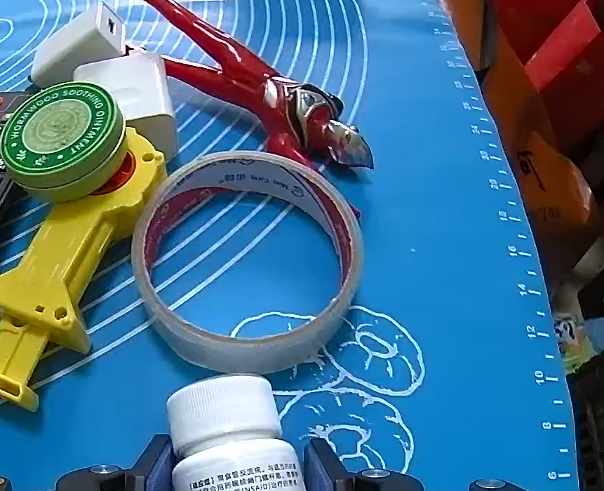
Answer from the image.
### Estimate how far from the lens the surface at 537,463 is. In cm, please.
16.6

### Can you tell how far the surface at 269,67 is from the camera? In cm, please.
23.0

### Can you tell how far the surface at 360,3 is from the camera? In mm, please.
328

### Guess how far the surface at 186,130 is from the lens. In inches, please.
9.4

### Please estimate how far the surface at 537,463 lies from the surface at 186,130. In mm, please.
205

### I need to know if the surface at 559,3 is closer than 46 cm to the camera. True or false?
false

